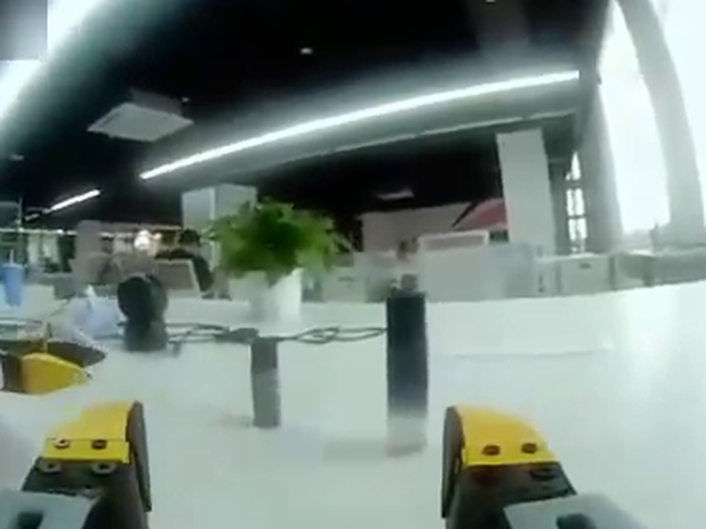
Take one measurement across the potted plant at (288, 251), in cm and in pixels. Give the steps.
True size ≈ 28.9 cm
Opposite edges: (234, 280), (333, 228)
Size in the image = √((333 − 234)² + (280 − 228)²) = 112 px
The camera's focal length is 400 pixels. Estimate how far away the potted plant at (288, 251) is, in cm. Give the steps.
Distance from the camera = focal length × true size / size in the image = 400 × 28.9 / 112 = 103.2 cm
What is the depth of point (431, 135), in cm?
491.5
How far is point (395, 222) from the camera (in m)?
5.034
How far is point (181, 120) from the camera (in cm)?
389.4
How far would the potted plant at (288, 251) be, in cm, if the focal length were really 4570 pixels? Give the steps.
Distance from the camera = focal length × true size / size in the image = 4570 × 28.9 / 112 = 1179.2 cm
